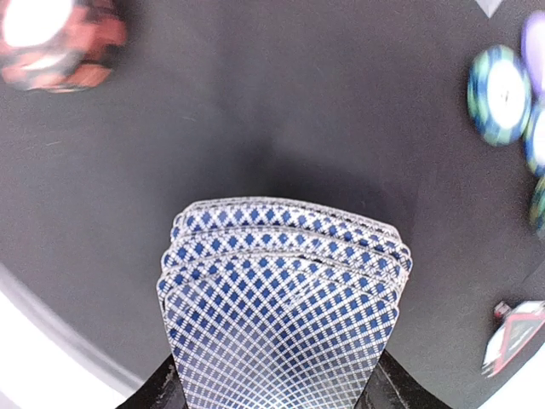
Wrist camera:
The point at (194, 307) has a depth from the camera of 62 millimetres.
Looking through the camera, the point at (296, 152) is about 106 millimetres away.
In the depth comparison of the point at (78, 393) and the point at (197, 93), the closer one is the point at (197, 93).
